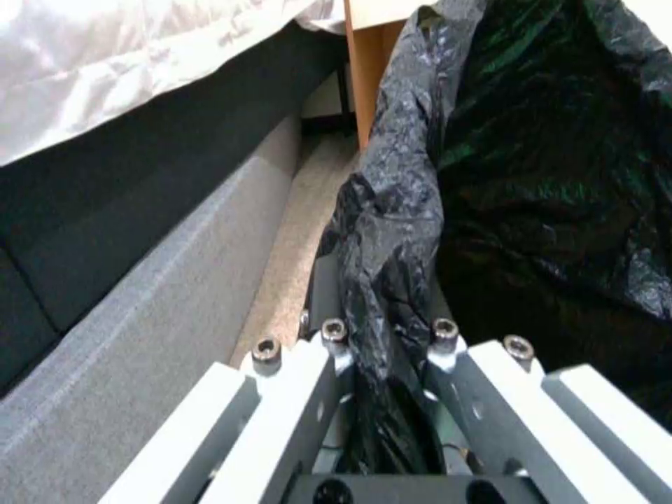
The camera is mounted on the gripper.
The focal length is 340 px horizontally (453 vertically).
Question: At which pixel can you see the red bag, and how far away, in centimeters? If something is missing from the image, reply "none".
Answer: none

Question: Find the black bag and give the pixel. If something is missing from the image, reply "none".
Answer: (533, 183)

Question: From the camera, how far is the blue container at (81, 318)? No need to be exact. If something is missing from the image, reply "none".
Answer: none

